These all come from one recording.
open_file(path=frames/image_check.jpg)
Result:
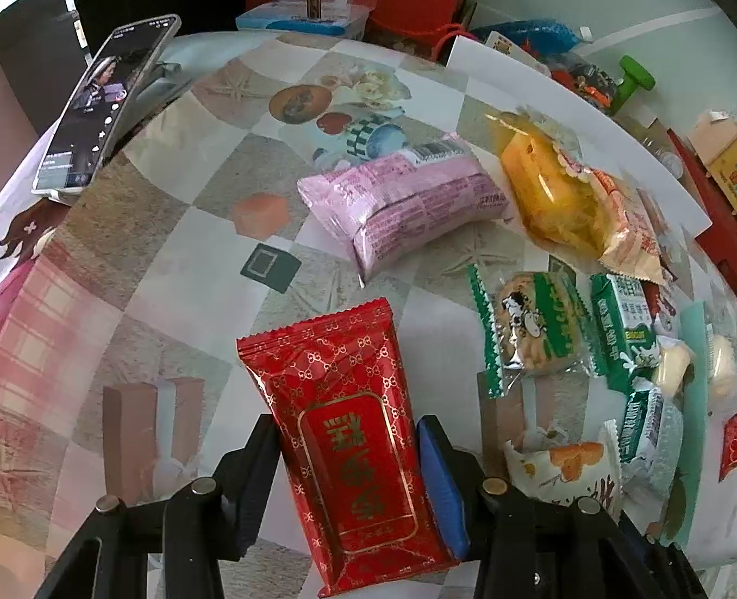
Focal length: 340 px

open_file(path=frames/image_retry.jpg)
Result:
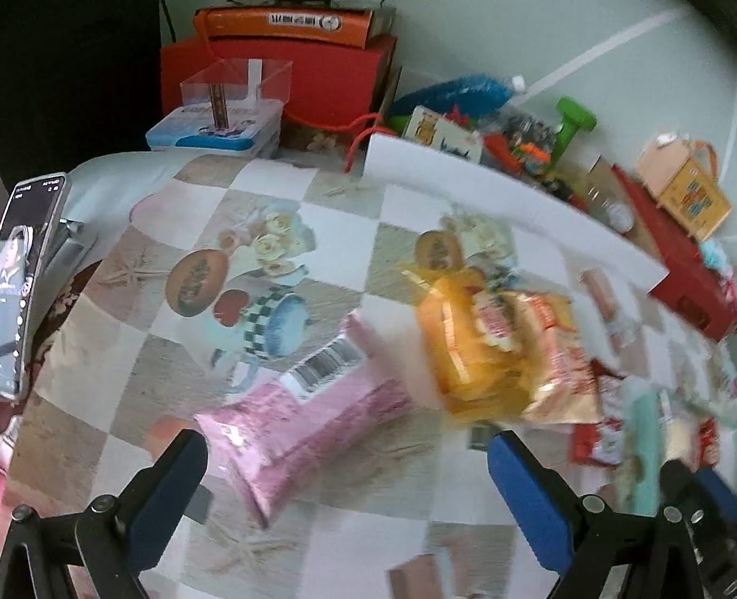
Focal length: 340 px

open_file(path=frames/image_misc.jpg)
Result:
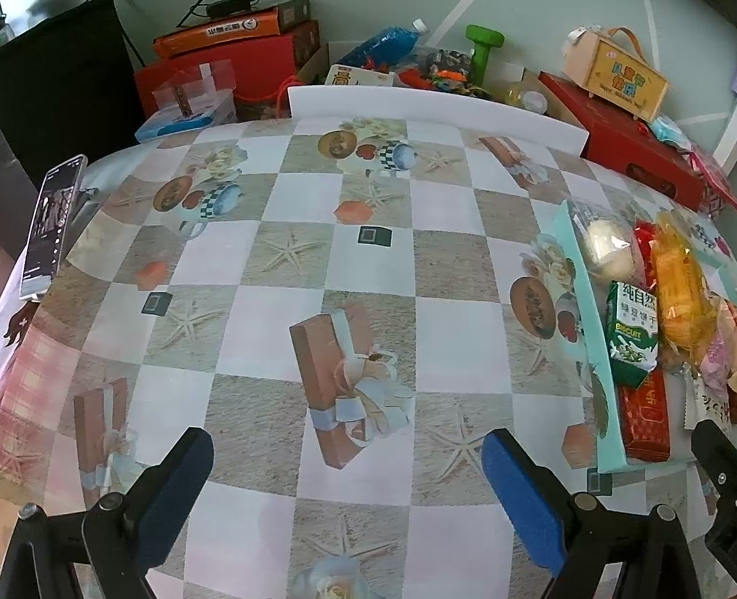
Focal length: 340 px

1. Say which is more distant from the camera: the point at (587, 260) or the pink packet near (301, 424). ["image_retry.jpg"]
That's the point at (587, 260).
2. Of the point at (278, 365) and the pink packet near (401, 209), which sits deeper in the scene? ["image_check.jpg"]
The pink packet near (401, 209), I'd say.
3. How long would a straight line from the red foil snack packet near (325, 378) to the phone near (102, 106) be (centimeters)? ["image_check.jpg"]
~23.6 cm
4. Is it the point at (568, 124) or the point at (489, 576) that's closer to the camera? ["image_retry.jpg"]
The point at (489, 576).
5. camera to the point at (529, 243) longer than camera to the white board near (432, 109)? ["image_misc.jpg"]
No.
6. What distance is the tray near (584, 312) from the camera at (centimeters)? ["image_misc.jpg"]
Somewhere near 21.6 cm.
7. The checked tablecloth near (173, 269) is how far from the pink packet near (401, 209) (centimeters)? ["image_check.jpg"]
That's roughly 10.9 cm.
